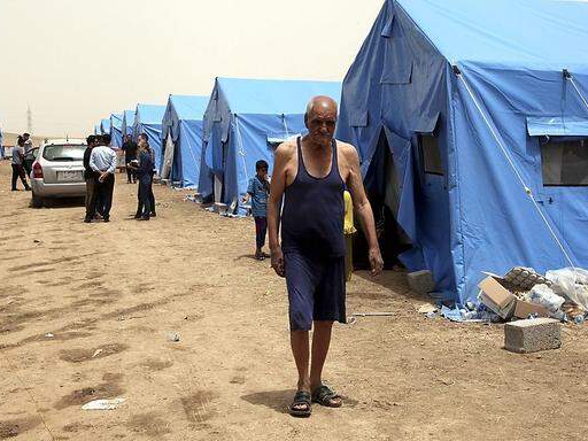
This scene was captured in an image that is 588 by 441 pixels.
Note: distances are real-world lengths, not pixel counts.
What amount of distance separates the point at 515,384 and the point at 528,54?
456 centimetres

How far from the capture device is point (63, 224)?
595 inches

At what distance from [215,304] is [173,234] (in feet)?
19.3

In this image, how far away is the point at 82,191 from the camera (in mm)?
18042

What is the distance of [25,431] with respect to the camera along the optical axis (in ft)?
14.5

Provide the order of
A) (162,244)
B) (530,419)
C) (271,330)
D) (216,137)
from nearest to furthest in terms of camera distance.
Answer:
(530,419) → (271,330) → (162,244) → (216,137)

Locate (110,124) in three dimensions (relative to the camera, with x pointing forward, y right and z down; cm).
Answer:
(5011, -1240, -650)

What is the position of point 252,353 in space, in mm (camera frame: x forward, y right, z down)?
(6106, -348, 1103)

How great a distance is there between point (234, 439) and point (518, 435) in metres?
1.66

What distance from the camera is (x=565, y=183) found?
8.18m

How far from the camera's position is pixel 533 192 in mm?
8057

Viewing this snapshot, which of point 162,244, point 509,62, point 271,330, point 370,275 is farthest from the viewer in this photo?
point 162,244

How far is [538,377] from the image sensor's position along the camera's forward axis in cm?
549

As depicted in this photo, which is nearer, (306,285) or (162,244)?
(306,285)

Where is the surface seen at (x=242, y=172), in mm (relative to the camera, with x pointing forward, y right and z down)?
(17383, -1207, -1128)

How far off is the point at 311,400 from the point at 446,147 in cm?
428

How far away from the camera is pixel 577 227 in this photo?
8063 mm

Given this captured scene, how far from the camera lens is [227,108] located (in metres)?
18.0

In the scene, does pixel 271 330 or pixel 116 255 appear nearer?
pixel 271 330

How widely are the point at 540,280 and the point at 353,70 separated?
5.11m

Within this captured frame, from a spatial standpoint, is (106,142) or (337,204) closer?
(337,204)

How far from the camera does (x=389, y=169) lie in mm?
10659

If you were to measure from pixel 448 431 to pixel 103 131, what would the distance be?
2316 inches
